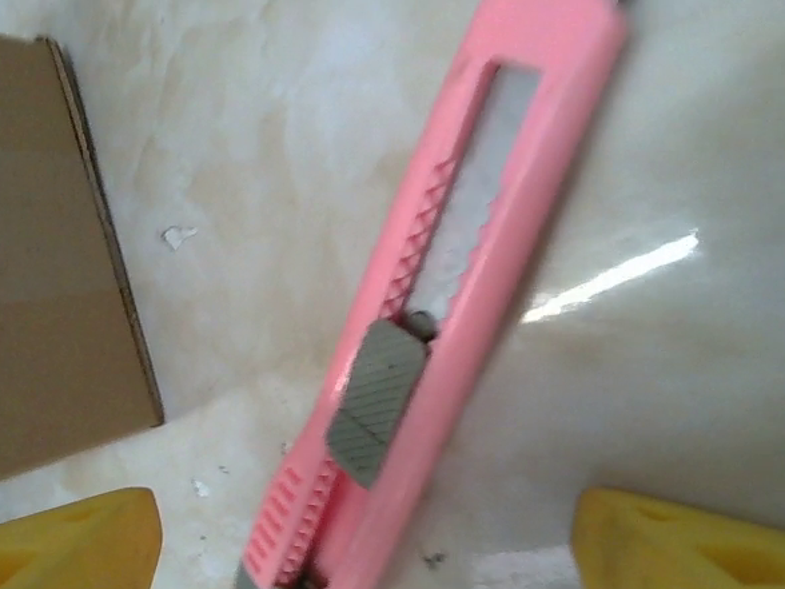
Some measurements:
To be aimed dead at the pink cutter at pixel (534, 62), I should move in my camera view up.
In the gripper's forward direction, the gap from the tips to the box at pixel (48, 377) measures 6 cm.
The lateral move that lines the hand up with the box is 9 cm to the left.
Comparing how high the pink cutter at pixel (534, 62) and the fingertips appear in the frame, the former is higher.
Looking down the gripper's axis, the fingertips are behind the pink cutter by 2 cm.
